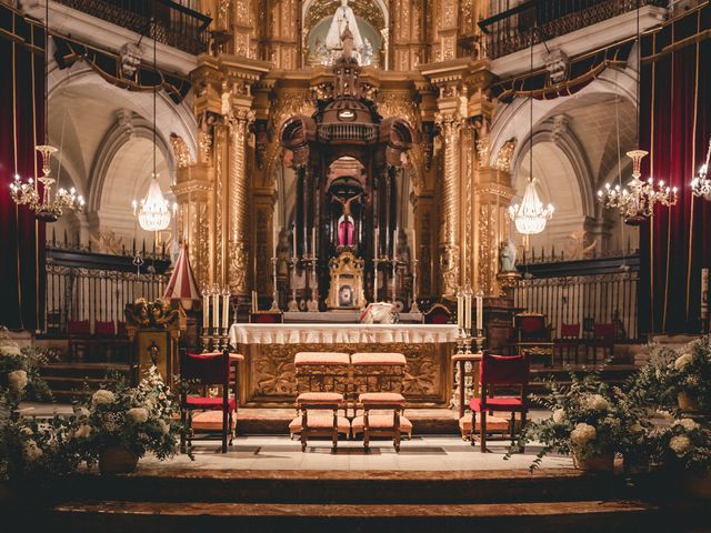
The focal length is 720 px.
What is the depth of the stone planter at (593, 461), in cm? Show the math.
Edges: (572, 461), (614, 461)
True size ≈ 30.5 cm
Apparent size = 614 - 572 = 42 px
Distance = focal length × true size / apparent size = 720 × 30.5 / 42 = 522.9 cm
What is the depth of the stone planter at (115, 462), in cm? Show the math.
Edges: (98, 461), (138, 461)
True size ≈ 28.8 cm
Apparent size = 138 - 98 = 40 px
Distance = focal length × true size / apparent size = 720 × 28.8 / 40 = 518.4 cm
